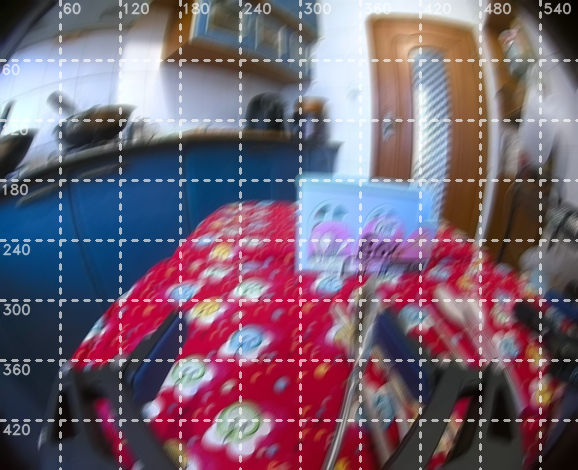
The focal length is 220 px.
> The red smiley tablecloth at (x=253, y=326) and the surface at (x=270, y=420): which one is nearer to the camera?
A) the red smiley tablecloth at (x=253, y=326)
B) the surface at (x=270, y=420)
B
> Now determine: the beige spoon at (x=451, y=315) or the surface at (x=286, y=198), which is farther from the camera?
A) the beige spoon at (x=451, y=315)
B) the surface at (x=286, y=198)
B
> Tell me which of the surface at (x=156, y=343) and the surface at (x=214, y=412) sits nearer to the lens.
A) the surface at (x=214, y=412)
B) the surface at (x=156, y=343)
B
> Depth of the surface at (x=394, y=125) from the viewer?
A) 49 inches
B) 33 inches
A
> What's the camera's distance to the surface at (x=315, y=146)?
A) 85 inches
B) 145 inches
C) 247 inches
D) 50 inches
D
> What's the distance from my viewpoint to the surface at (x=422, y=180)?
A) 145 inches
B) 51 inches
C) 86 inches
B
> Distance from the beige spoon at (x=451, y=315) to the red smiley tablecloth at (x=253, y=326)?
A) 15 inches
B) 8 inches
B
